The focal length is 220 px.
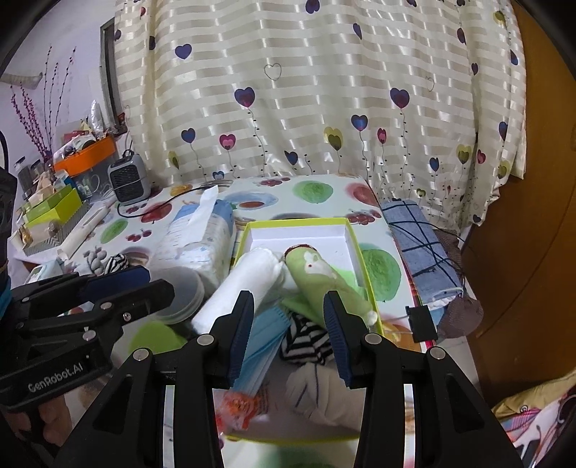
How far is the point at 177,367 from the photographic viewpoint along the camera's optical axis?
0.061 m

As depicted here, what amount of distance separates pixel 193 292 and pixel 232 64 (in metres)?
0.603

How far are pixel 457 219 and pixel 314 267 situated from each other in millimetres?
831

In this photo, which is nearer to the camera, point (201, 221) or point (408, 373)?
point (408, 373)

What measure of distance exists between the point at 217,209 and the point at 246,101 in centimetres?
44.3

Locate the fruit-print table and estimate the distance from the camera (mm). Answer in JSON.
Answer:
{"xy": [324, 189], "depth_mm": 461}

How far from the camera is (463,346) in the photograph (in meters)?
0.705

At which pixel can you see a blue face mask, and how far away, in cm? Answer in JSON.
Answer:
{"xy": [264, 345], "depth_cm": 17.2}

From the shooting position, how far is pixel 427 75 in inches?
16.12

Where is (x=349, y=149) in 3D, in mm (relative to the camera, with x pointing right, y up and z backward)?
(185, 269, -592)

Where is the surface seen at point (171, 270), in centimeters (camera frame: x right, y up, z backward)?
(-12.7, -3.2, -22.0)

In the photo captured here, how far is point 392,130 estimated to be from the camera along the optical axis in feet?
1.821

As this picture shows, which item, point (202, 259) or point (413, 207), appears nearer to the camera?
point (202, 259)

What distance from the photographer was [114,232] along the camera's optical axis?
16.09 inches

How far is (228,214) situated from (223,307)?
183mm

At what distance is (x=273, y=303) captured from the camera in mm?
205

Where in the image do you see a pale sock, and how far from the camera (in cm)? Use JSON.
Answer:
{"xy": [320, 392], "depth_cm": 12.9}

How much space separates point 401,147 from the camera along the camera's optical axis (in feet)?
1.918

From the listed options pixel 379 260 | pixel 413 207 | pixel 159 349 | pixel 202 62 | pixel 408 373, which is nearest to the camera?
pixel 408 373

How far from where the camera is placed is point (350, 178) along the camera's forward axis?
49.1 centimetres
